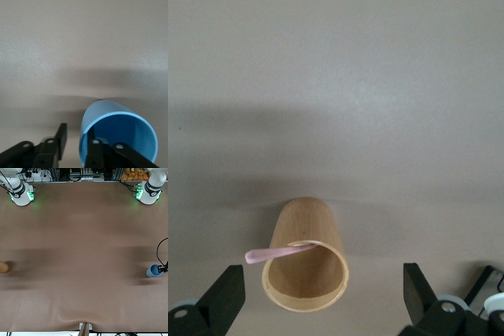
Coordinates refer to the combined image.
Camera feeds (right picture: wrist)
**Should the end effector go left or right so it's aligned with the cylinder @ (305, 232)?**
left

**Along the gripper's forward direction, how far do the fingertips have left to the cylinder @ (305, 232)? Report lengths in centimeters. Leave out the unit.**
10.4

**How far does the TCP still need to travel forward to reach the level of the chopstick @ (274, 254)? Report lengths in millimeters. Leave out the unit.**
45

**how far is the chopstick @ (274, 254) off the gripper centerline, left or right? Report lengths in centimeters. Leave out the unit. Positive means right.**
-4.1

